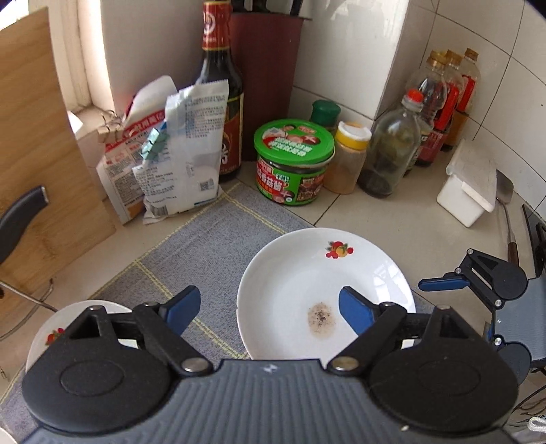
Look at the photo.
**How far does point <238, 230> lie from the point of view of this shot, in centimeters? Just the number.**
30.1

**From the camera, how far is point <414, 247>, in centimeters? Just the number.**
31.5

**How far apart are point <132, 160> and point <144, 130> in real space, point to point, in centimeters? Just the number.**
4.0

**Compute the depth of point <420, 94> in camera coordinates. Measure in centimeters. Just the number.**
24.7

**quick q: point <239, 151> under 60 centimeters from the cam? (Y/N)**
Y.

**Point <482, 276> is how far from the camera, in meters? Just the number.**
0.188

